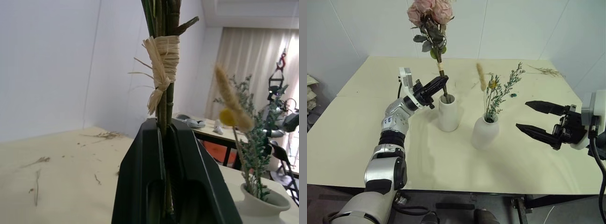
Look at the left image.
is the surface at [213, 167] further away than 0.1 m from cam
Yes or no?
No.
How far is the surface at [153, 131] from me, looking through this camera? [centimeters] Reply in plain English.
Along the camera's viewing axis, the surface at [153, 131] is 7.3 cm out.
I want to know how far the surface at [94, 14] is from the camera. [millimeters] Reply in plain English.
Seen from the camera, the surface at [94, 14] lies at a depth of 757 mm.
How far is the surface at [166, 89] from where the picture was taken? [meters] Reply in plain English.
The distance between the lens and the surface at [166, 89] is 0.082 m.
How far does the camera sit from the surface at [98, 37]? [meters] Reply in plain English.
The camera sees the surface at [98, 37] at a depth of 0.805 m.
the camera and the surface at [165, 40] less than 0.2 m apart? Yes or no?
Yes.
